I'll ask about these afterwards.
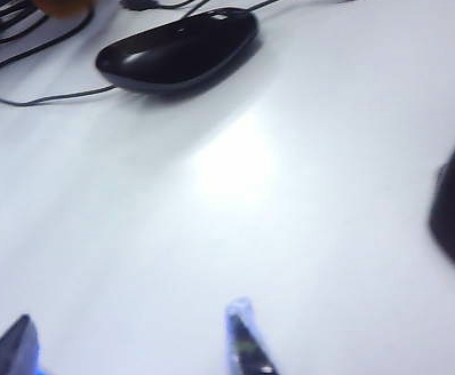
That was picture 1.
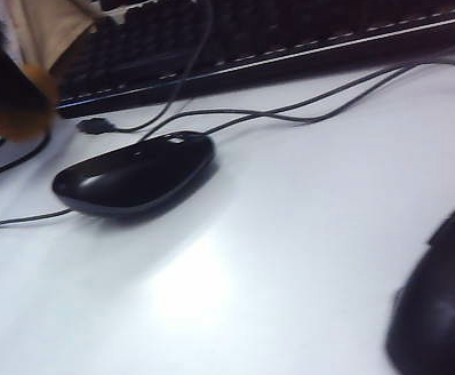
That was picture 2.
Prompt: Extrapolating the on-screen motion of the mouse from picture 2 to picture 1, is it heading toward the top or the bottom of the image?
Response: the top

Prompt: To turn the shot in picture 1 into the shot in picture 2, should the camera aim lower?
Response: no

